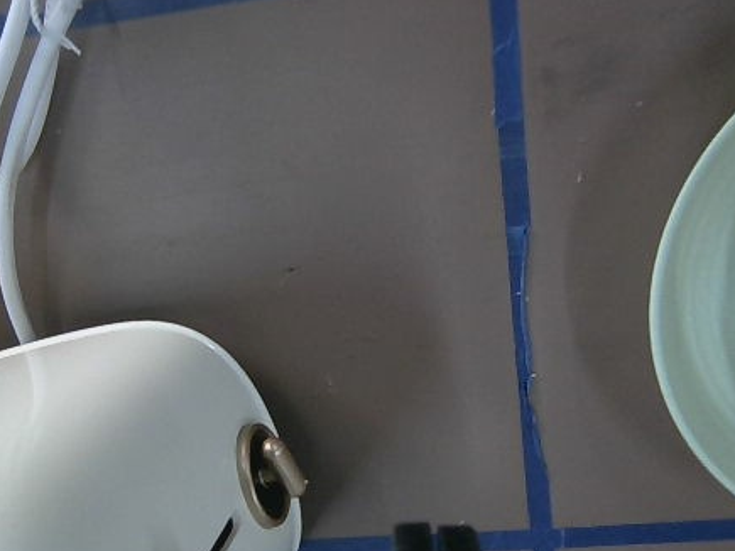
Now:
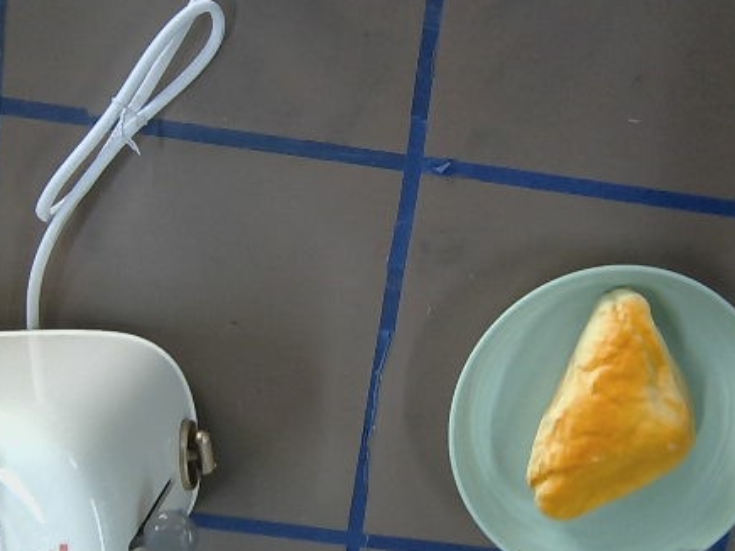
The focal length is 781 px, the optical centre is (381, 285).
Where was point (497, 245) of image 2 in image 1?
[669, 40]
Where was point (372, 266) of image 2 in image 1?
[471, 130]
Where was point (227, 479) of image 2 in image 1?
[339, 489]
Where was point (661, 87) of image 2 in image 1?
out of view
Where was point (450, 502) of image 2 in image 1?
[680, 463]
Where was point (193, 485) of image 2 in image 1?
[280, 517]
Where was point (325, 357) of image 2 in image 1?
[434, 288]
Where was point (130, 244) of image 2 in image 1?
[120, 191]
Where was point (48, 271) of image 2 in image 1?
[21, 259]
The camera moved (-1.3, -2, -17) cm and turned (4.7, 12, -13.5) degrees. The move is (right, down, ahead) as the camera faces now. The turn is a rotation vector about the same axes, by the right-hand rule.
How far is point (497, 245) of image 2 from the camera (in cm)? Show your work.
In image 1: (669, 40)
Lens distortion: small
With the camera's turn undone = (669, 40) rotated by (-4.7, -12, 13.5) degrees = (529, 170)
Shift in y = 170 - 245 = -75 px
Pixels from centre = 170 - 285 = -115 px
Depth = (focal length * move down - pixels from centre * move ahead) / shift = (781 * (-2) - (-115) * (-17)) / (-75) = (-1562 - 1955) / (-75) = -3517 / (-75) = 46.9 cm
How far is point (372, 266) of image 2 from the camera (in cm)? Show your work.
In image 1: (471, 130)
Lens distortion: small
With the camera's turn undone = (471, 130) rotated by (-4.7, -12, 13.5) degrees = (334, 202)
Shift in y = 202 - 266 = -64 px
Pixels from centre = 202 - 285 = -83 px
Depth = (focal length * move down - pixels from centre * move ahead) / shift = (781 * (-2) - (-83) * (-17)) / (-64) = (-1562 - 1411) / (-64) = -2973 / (-64) = 46.5 cm
